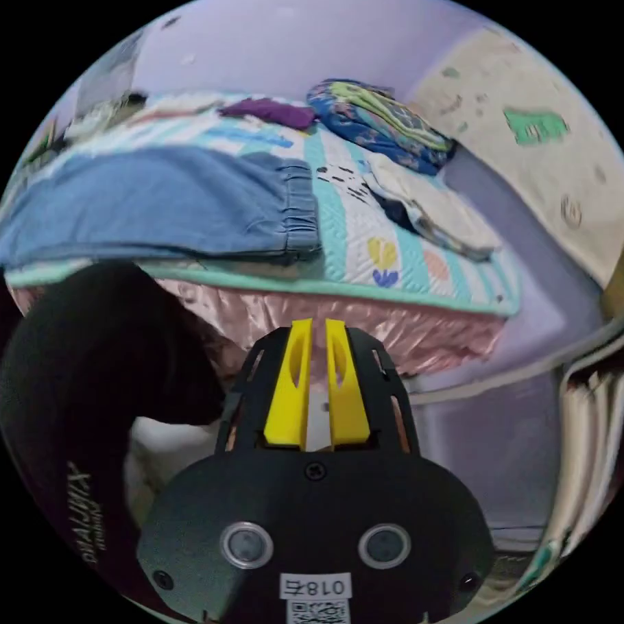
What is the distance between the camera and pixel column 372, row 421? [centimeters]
Approximately 6 centimetres.
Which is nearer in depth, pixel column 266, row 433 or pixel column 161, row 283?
Pixel column 266, row 433.
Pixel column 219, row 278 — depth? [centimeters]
Estimated at 25 centimetres.
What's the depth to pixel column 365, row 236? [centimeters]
About 31 centimetres from the camera.
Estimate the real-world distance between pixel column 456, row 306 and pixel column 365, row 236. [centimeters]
I'd say 26 centimetres.
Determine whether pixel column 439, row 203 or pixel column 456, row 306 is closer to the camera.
Pixel column 456, row 306 is nearer.
